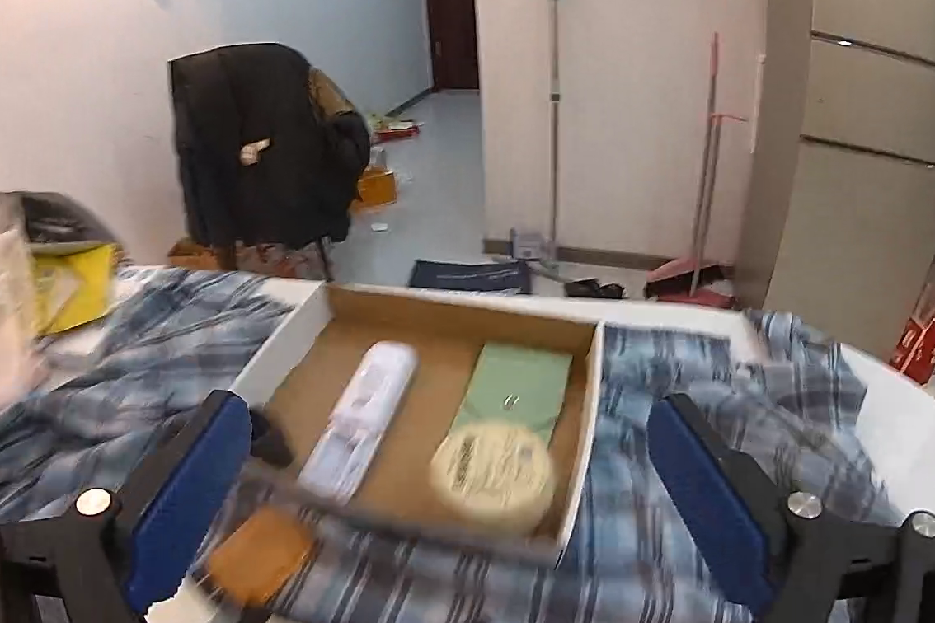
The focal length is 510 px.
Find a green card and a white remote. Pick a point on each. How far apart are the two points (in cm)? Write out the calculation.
Green card: at (518, 384), depth ≈ 36.0 cm
White remote: at (361, 417), depth ≈ 33.4 cm
Gap in the image plane ≈ 11.2 cm
Depth gap = 36.0 − 33.4 = 2.6 cm
Straight-line distance = √(gap in the image plane² + depth gap²) = √(11.2² + 2.6²) = 11.5 cm
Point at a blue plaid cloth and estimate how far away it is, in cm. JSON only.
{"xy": [654, 594], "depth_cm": 20.7}
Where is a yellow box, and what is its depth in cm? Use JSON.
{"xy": [72, 281], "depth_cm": 48.5}
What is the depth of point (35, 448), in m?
0.296
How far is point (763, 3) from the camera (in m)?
1.173
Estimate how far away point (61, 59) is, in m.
1.288
